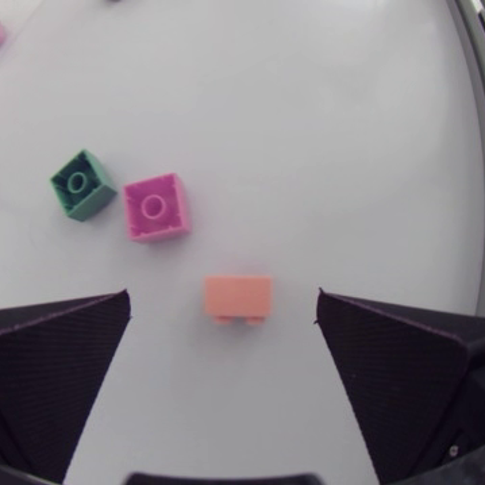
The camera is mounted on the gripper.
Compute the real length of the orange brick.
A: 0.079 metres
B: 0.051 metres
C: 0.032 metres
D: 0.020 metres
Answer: C
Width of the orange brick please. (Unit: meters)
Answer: 0.020 metres
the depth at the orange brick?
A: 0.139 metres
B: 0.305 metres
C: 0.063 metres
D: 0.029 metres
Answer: A
